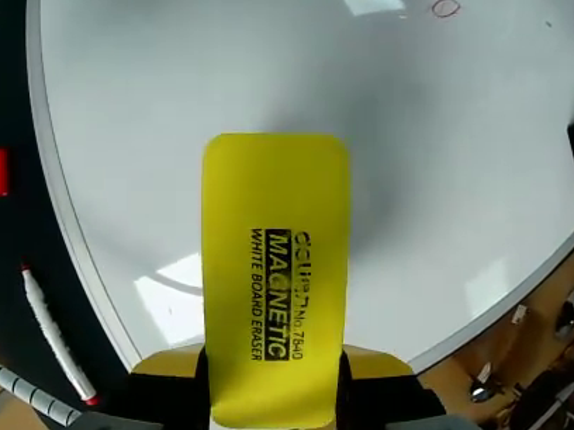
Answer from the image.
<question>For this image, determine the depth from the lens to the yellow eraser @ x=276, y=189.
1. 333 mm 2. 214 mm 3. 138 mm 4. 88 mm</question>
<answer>4</answer>
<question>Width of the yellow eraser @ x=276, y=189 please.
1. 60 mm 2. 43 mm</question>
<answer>2</answer>
